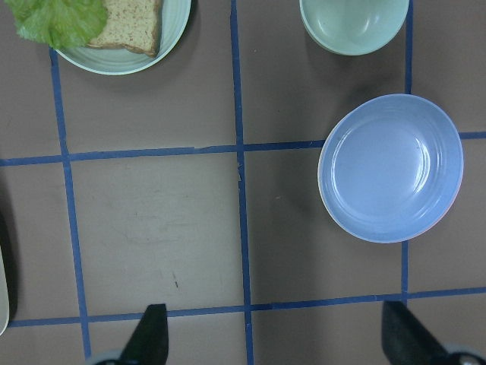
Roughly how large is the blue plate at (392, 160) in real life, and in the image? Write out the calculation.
Physical span ~ 20.4 cm
Opposite edges: (390, 95), (390, 242)
Apparent span = 242 - 95 = 147 px
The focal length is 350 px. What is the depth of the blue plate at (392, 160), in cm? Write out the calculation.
Distance from the camera = focal length * physical span / apparent span = 350 * 20.4 / 147 = 48.6 cm
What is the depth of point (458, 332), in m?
0.557
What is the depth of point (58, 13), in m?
0.433
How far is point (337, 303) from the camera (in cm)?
54.0
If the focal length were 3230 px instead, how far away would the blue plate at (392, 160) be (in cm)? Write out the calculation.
Distance from the camera = focal length * physical span / apparent span = 3230 * 20.4 / 147 = 448.2 cm
